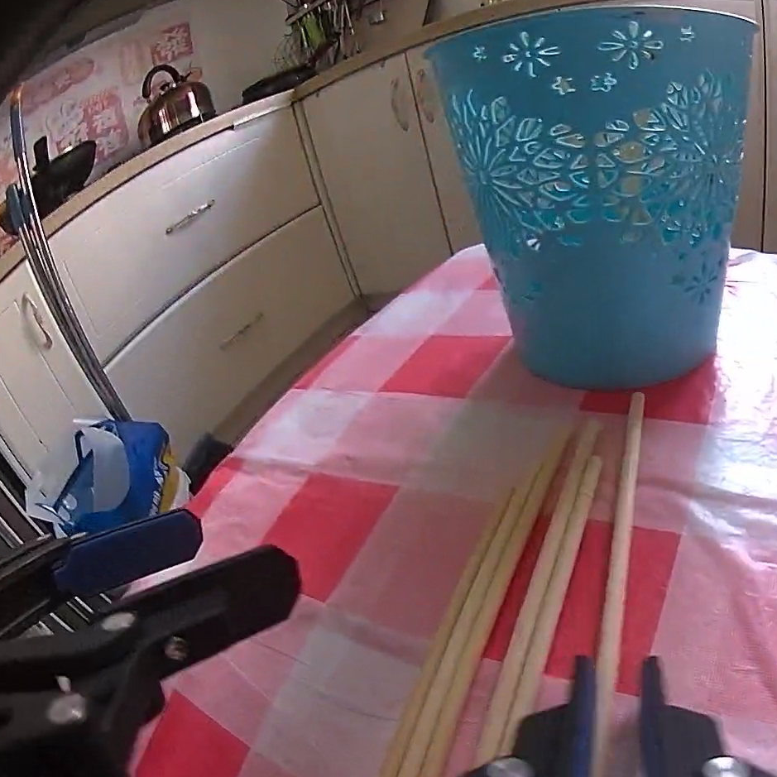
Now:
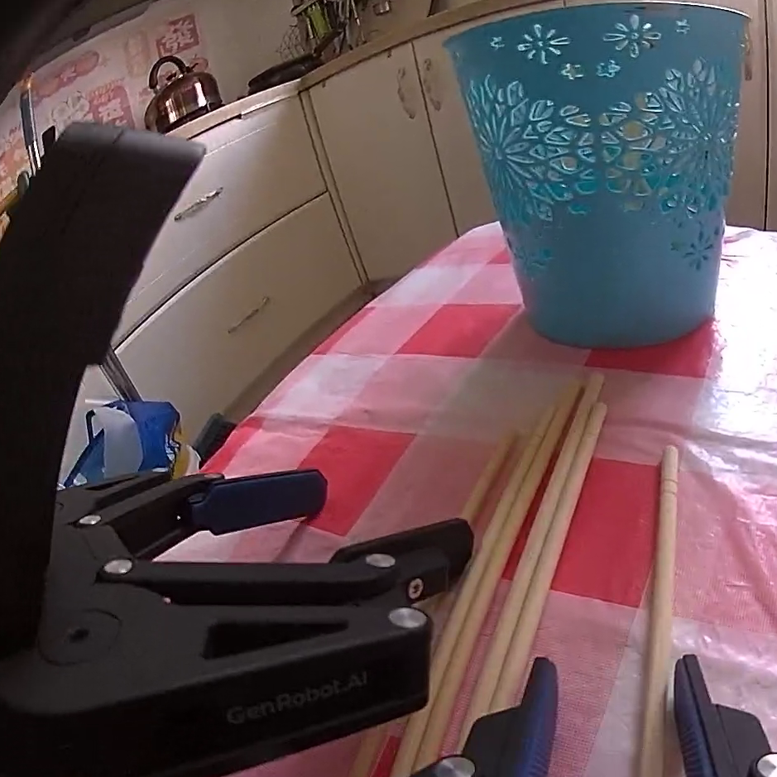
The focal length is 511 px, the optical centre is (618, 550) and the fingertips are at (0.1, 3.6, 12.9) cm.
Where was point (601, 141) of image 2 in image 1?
[596, 164]
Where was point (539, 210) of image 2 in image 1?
[528, 241]
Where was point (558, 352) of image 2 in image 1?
[551, 393]
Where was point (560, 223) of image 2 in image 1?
[551, 255]
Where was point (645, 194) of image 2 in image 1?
[644, 223]
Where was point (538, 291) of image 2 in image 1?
[528, 327]
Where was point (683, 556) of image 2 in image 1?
[685, 636]
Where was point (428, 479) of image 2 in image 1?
[413, 540]
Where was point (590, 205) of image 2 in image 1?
[583, 235]
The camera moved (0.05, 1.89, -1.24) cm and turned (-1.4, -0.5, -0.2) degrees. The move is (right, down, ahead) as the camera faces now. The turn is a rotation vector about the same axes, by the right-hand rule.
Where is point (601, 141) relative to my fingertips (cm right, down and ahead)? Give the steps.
Same point in image 1: (596, 164)
Lens distortion: too large to triangulate
Estimated depth ≈ 13.7 cm
Right of the camera ≈ -0.6 cm
Down from the camera ≈ -14.5 cm
Offset = (right, down, depth) - fingertips = (-0.6, -14.5, 13.7) - (0.1, 3.6, 12.9) = (-0.7, -18.1, 0.8) cm
Would the fingertips close on that exact spot? no
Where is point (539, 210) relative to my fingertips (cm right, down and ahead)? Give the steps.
Same point in image 1: (528, 241)
Lens distortion: too large to triangulate
Estimated depth ≈ 16.8 cm
Right of the camera ≈ -3.1 cm
Down from the camera ≈ -13.5 cm
Offset = (right, down, depth) - fingertips = (-3.1, -13.5, 16.8) - (0.1, 3.6, 12.9) = (-3.2, -17.1, 3.9) cm
Would the fingertips close on that exact spot? no
